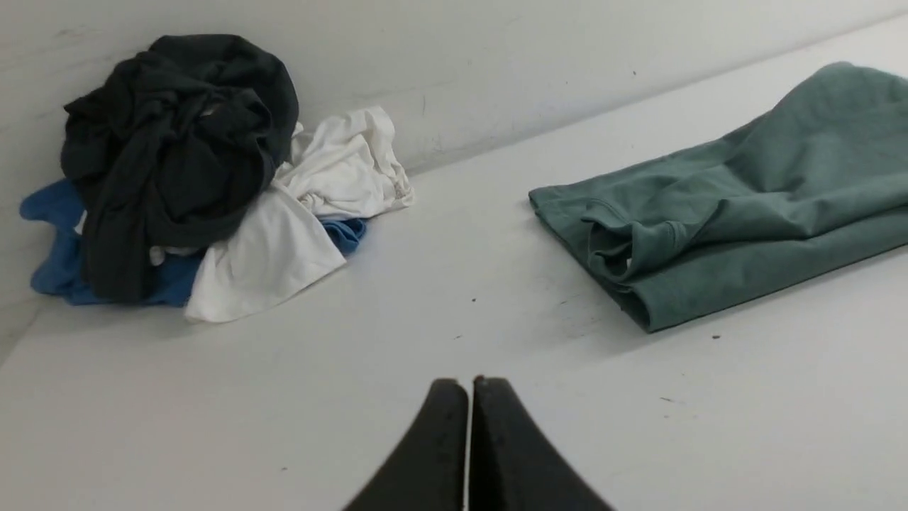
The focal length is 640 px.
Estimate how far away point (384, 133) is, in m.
0.69
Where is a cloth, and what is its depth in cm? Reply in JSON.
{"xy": [178, 143], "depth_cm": 59.6}
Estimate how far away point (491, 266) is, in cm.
52.7
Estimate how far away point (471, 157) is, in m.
0.81
